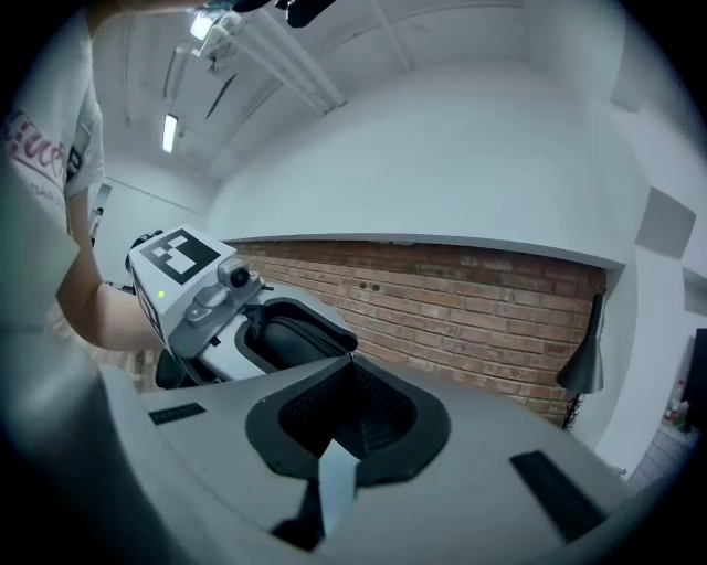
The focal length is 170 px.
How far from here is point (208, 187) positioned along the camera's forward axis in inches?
110.67

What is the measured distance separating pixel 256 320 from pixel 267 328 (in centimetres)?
1.2

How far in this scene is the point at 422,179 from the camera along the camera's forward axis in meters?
0.629

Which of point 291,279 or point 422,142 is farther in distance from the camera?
point 291,279

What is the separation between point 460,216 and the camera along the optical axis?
0.533m

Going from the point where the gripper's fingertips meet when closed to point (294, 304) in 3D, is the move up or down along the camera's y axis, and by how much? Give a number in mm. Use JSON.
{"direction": "up", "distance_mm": 27}

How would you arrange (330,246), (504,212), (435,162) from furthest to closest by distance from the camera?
(330,246) → (435,162) → (504,212)

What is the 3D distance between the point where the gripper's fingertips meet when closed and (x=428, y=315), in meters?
0.648

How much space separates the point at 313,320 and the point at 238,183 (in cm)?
292.2

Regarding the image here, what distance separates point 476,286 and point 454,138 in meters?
0.682

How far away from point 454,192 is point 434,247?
247 millimetres

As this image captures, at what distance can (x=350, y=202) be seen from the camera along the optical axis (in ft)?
2.659

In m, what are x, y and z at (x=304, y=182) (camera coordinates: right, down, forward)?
(-0.356, -0.680, 1.071)

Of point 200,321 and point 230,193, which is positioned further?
point 230,193

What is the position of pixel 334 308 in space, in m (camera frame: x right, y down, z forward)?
(-0.112, 0.168, 0.912)

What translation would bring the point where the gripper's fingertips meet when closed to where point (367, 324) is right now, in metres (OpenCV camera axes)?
(0.069, 0.175, 0.687)

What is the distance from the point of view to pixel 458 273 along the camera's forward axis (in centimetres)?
62.7

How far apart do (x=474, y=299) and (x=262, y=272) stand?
1542 mm

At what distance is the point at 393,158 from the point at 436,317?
0.778 m

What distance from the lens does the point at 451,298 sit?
626 mm

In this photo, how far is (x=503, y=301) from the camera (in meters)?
0.517

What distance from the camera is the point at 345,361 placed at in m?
0.097

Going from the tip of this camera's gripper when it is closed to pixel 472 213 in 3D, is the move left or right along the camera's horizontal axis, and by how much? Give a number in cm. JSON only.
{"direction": "right", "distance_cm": 43.4}

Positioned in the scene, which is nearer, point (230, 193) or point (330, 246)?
point (330, 246)

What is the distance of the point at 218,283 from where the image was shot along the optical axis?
12.2 cm

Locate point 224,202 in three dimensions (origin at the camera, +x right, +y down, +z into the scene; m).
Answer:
(-2.141, -1.251, 2.221)

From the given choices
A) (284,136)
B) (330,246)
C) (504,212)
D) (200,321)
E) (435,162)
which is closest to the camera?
(200,321)
